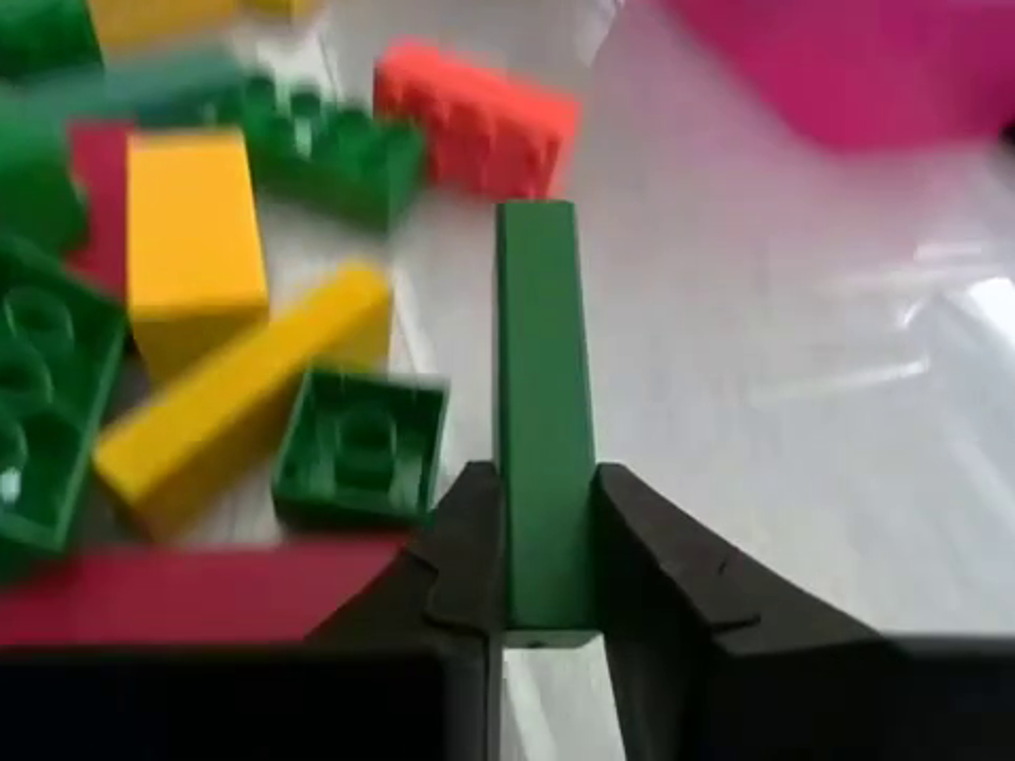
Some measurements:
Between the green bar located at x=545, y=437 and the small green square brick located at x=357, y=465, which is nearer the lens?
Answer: The green bar
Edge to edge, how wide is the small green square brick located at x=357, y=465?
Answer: 3.2cm
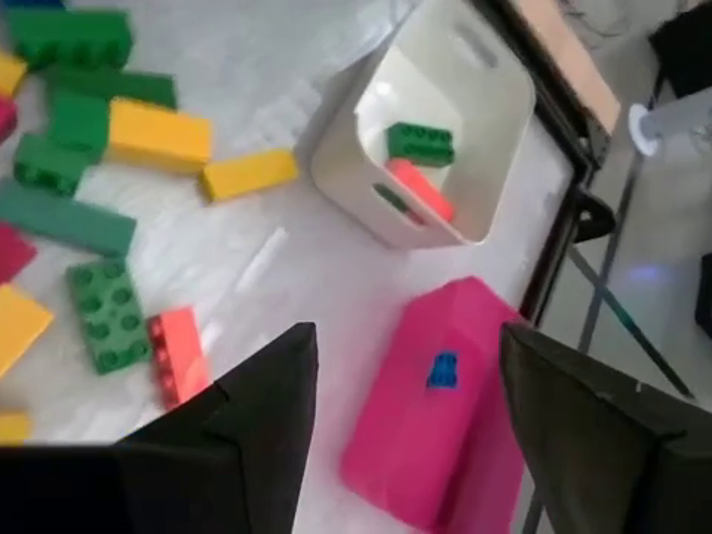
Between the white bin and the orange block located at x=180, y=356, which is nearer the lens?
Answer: The orange block
